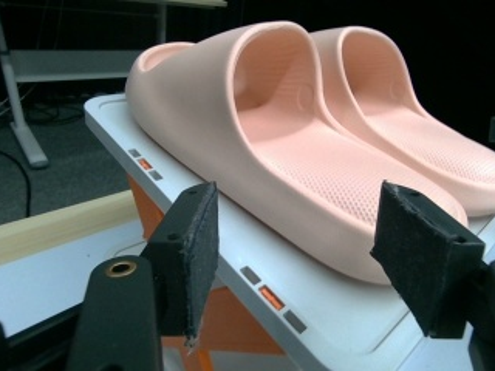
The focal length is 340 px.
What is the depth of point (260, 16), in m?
1.596
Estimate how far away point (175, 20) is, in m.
2.163
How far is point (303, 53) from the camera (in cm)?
21.7
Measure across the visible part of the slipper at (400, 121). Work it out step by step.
Real span: about 16.7 cm
Edge pixels: (315, 33), (490, 214)
Span in the image = sqrt((490 - 315)^2 + (214 - 33)^2) = 252 px
